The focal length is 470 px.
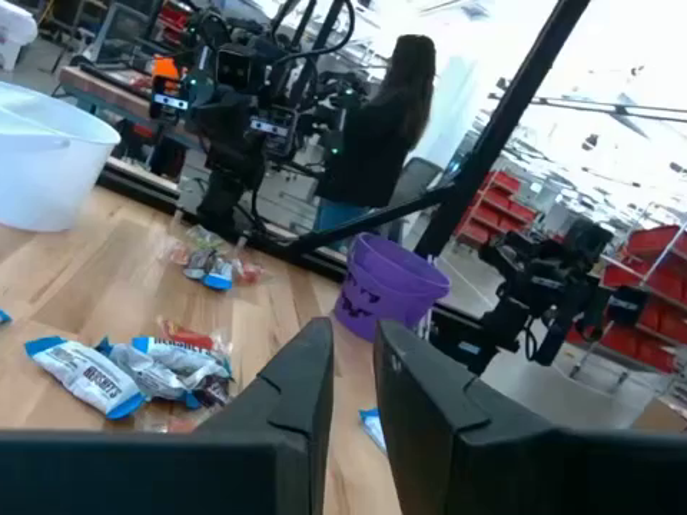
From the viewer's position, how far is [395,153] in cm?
213.6

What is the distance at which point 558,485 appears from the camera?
41mm

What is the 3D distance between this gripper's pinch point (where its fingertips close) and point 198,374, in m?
0.31

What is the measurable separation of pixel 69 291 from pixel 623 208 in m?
4.75

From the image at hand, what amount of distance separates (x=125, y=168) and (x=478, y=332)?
0.68 metres

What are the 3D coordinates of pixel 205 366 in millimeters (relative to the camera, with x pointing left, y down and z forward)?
(119, 94, 390)

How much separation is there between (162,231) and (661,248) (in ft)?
14.87

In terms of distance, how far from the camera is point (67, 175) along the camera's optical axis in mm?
453

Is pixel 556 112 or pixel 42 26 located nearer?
pixel 556 112

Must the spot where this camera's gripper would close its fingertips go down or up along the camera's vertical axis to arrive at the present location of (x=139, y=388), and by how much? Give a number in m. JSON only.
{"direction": "down", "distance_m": 0.077}

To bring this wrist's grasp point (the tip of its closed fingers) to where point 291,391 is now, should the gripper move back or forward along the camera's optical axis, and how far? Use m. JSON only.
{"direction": "back", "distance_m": 0.041}

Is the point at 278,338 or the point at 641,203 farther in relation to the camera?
the point at 641,203

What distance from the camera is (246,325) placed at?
0.52 m

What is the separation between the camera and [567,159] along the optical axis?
4.32 meters

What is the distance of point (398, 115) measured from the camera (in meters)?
2.04

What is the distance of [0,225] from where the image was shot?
1.471ft

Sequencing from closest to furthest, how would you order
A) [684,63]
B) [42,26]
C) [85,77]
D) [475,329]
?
[475,329]
[85,77]
[684,63]
[42,26]

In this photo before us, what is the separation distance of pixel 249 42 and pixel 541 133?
4.32m

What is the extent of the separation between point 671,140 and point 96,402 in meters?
4.92

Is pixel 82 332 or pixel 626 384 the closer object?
pixel 82 332

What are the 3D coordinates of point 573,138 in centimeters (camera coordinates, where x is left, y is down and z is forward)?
(-206.1, -107.6, 429.8)

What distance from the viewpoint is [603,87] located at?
414.5 centimetres

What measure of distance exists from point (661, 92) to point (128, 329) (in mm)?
4813

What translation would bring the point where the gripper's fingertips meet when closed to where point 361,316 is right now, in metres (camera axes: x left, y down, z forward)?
(-0.020, 0.061, 0.528)

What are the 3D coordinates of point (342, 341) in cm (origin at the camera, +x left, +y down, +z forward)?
(0.2, 10.9, 60.4)

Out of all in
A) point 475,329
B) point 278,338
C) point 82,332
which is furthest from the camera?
point 475,329

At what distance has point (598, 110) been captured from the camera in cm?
419.7
